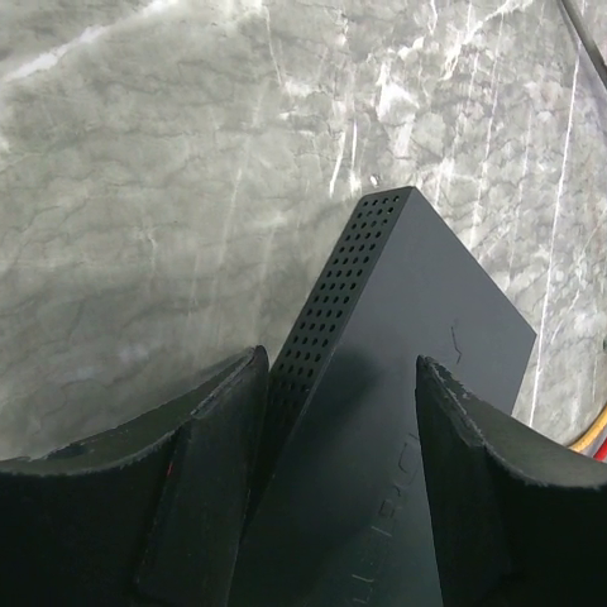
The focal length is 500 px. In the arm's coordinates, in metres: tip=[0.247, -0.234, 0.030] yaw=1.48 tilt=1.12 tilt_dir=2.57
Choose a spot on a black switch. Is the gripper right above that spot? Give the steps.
Black switch: at (398, 380)
Spot straight below the gripper: (339, 365)
Error right in the image: about 0.023 m
Error up in the image: about -0.005 m
Image right, in the arm's axes = (cos(yaw), sin(yaw)) = (cos(1.48), sin(1.48)) = (0.091, 0.996)
Image up, in the arm's axes = (-sin(yaw), cos(yaw)) = (-0.996, 0.091)
Move = error right * image right + error up * image up = 0.023 * (0.091, 0.996) + (-0.005) * (-0.996, 0.091) = (0.007, 0.022) m
Target = tip + move = (0.247, -0.234) + (0.007, 0.022) = (0.254, -0.212) m
Distance to move = sqrt(0.007^2 + 0.022^2) = 0.023 m
Lined up (within 0.02 m)? 0.023 >= 0.02, so no
